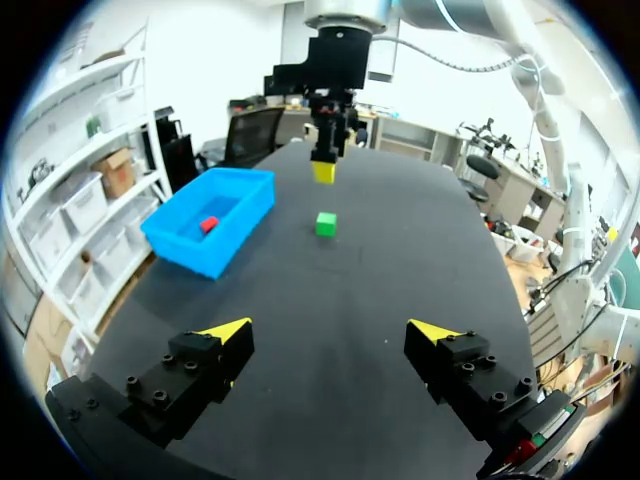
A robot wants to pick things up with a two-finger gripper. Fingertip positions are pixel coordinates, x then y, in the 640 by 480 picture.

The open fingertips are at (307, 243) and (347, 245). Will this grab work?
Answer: No

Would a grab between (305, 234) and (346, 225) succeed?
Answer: Yes

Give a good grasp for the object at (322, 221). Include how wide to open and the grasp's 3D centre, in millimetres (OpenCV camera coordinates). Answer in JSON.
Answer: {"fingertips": [[311, 226], [340, 230]], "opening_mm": 52, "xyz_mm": [-5, -29, 370]}

